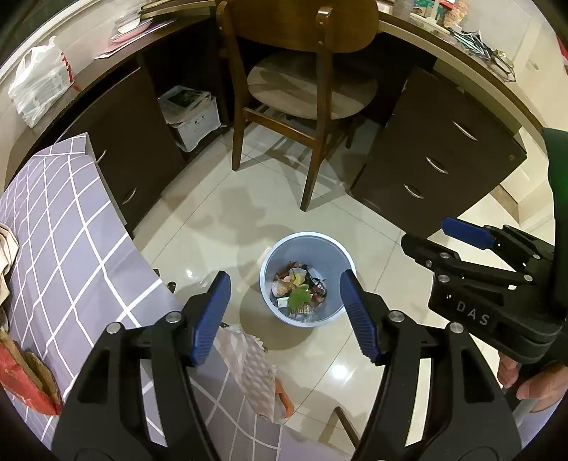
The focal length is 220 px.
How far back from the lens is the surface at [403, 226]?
Roughly 85.9 centimetres.

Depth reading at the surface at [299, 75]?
Roughly 64.8 centimetres.

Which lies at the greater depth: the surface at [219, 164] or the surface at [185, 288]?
The surface at [219, 164].

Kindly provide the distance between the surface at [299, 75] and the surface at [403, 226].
Roughly 73.8 centimetres.

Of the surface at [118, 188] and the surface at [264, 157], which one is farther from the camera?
The surface at [264, 157].

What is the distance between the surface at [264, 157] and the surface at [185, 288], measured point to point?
Roughly 67.9 centimetres.

